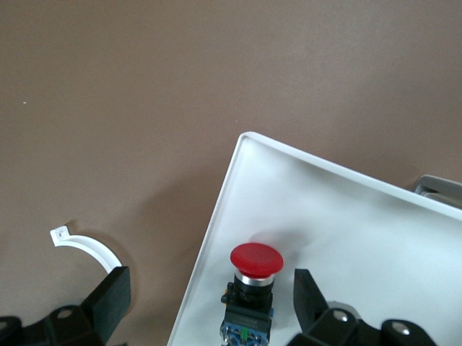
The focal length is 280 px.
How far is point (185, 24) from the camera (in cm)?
35.0
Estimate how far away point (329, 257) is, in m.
0.208
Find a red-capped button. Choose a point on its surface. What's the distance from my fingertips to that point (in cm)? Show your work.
Where the fingertips would meet: at (214, 275), depth: about 16.4 cm
Red-capped button: at (255, 259), depth: about 19.4 cm
Ahead = object depth - fingertip depth = 19.4 - 16.4 = 3.0 cm
Right of the fingertips: about 2.7 cm
Down from the fingertips: about 0.0 cm
Distance = sqrt(ahead^2 + right^2 + down^2) = sqrt(3.0^2 + 2.7^2 + 0.0^2) = 4.0 cm
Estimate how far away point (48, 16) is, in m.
0.389
